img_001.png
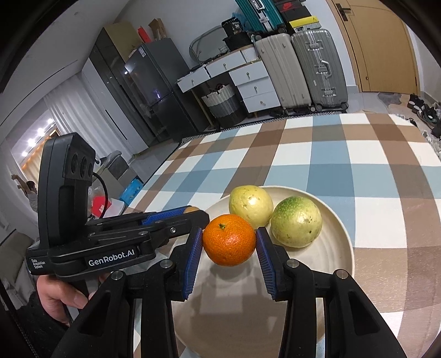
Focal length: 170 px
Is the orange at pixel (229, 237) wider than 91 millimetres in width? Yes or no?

no

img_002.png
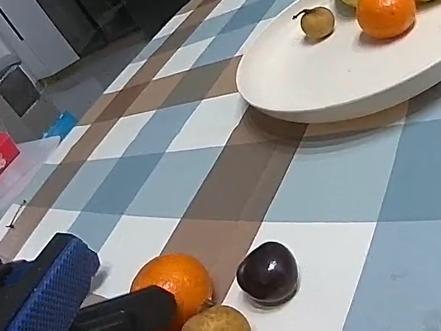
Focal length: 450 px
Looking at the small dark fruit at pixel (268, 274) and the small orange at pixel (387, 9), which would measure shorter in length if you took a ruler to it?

small dark fruit

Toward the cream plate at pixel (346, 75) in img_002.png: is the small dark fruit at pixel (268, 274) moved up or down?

up

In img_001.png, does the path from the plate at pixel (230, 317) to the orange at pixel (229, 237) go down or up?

up

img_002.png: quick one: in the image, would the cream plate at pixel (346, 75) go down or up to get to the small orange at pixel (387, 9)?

up

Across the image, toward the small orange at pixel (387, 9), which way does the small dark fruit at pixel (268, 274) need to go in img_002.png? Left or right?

right

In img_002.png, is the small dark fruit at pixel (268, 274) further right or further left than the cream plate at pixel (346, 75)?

left

